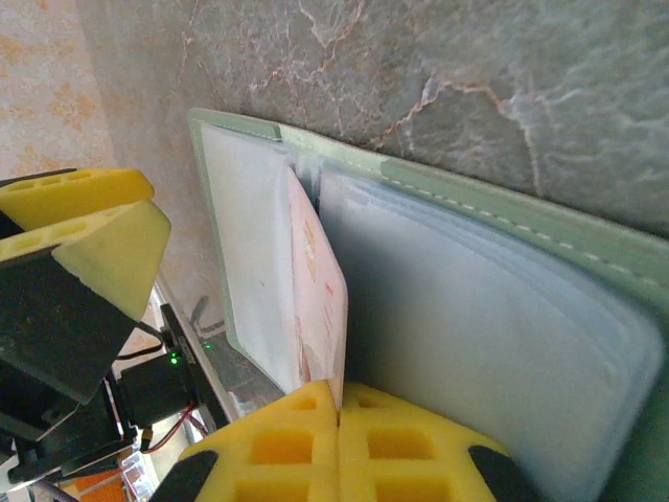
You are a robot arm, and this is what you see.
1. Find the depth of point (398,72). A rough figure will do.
approx. 7 cm
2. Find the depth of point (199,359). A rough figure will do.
approx. 38 cm
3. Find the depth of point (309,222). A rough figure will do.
approx. 9 cm
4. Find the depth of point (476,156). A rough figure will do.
approx. 6 cm
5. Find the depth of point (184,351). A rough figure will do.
approx. 41 cm
